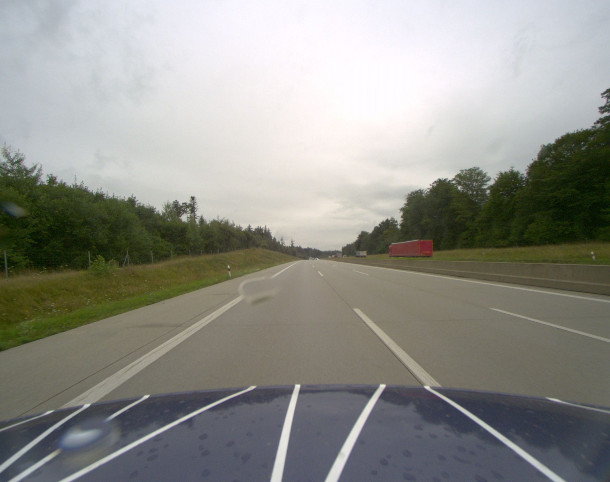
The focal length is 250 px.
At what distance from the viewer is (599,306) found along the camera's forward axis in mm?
7317

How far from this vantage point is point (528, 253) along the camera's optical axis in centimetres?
3760

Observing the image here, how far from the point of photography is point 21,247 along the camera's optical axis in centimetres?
1899

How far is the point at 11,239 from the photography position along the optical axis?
18451 mm

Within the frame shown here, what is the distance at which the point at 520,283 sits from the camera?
1162 centimetres

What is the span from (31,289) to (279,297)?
30.9 feet

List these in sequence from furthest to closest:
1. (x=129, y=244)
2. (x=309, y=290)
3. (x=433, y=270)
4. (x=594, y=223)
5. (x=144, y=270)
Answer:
1. (x=594, y=223)
2. (x=129, y=244)
3. (x=433, y=270)
4. (x=144, y=270)
5. (x=309, y=290)

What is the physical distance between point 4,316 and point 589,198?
6306 cm

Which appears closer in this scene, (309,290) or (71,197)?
(309,290)

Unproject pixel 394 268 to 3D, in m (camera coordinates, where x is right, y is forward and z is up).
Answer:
(9.62, 27.38, -3.06)

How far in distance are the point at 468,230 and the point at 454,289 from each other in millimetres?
74026

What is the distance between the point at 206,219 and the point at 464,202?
79.3 meters

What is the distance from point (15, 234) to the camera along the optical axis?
1889cm

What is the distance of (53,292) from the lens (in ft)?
32.7

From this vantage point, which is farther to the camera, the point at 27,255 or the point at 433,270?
the point at 27,255

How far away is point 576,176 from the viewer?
4320 centimetres

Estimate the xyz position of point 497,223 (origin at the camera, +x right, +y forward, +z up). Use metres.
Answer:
(44.52, 59.97, 3.77)

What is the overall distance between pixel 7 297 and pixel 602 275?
2025 centimetres

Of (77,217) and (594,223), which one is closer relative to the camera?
(77,217)

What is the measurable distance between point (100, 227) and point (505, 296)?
33.8m

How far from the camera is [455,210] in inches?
3227

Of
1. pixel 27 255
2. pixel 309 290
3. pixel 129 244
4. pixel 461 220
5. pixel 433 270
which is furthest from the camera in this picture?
pixel 461 220

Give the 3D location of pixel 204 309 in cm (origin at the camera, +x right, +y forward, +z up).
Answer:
(-338, 819, -231)
